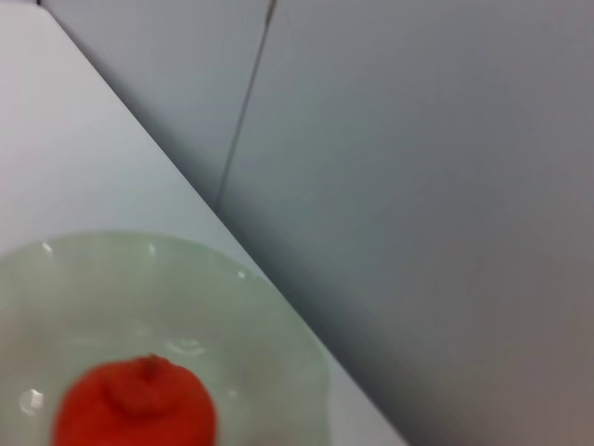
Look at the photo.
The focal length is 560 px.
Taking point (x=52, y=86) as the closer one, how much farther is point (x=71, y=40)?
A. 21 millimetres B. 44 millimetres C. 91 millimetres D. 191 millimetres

C.

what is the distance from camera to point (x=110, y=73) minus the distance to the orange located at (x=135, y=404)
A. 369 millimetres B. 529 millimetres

A.

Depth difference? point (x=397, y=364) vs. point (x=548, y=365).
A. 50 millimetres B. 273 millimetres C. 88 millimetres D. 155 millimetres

C.

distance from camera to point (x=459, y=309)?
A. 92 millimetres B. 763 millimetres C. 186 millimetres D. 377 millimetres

D.

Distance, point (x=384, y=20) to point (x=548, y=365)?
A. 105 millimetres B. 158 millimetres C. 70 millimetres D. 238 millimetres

D.

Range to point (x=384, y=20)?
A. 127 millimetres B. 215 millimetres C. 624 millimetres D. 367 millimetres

D.

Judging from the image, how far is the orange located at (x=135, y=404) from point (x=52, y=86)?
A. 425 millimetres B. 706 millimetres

A.

